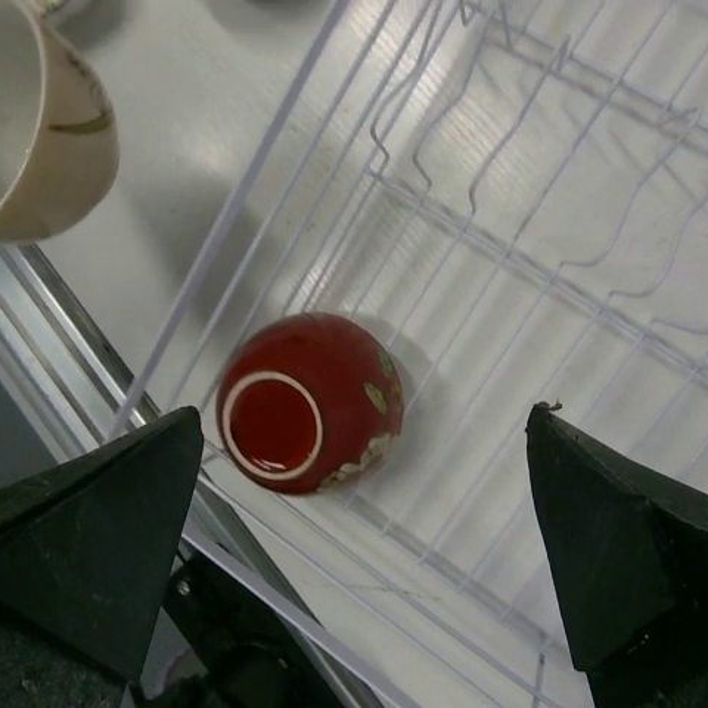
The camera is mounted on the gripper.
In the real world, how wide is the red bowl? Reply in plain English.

Side to side, the width of the red bowl is about 10.6cm.

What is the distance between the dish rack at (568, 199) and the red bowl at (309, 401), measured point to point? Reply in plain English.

The 3D distance between the dish rack at (568, 199) and the red bowl at (309, 401) comes to 19.5cm.

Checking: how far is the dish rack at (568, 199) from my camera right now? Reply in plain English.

The camera sees the dish rack at (568, 199) at a depth of 34.7cm.

